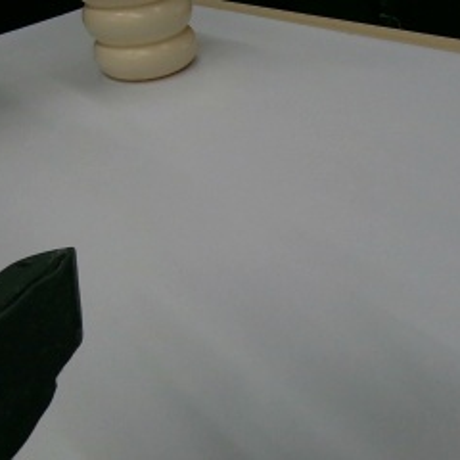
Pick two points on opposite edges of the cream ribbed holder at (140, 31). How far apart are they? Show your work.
True size ≈ 9.1 cm
Edge pixels: (96, 40), (194, 40)
Size in the image = 194 − 96 = 98 px
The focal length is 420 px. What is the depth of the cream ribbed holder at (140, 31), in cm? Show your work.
Distance = focal length × true size / size in the image = 420 × 9.1 / 98 = 39.0 cm
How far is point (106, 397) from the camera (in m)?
0.17
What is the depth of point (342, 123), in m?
0.31
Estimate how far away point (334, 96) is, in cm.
34.3
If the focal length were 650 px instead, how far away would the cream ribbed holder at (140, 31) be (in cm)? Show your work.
Distance = focal length × true size / size in the image = 650 × 9.1 / 98 = 60.4 cm
